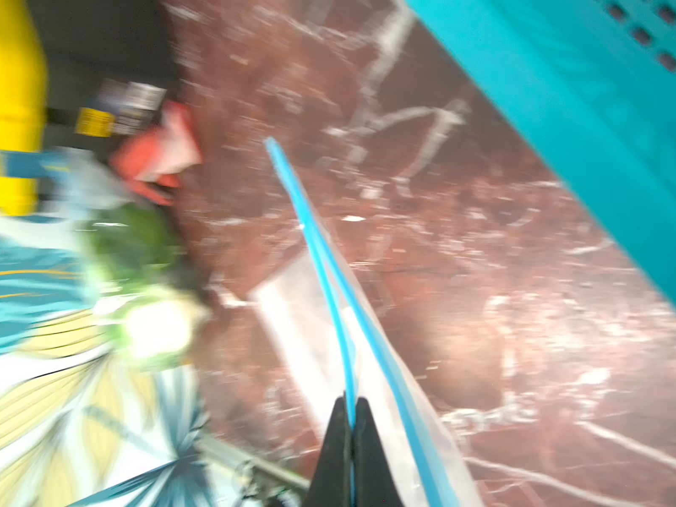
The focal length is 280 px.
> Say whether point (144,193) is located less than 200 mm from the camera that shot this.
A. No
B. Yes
A
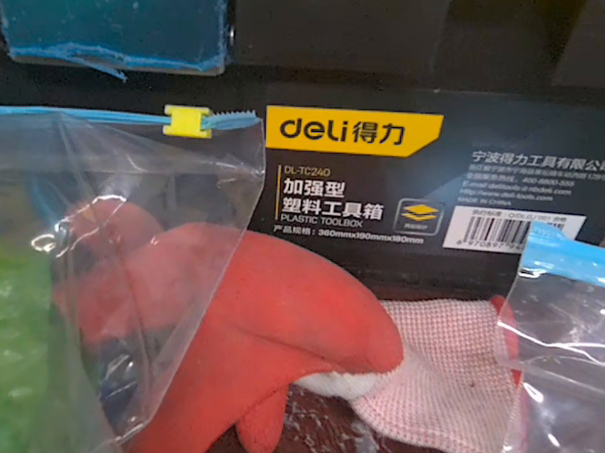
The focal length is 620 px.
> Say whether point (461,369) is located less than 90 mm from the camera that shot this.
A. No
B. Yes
A
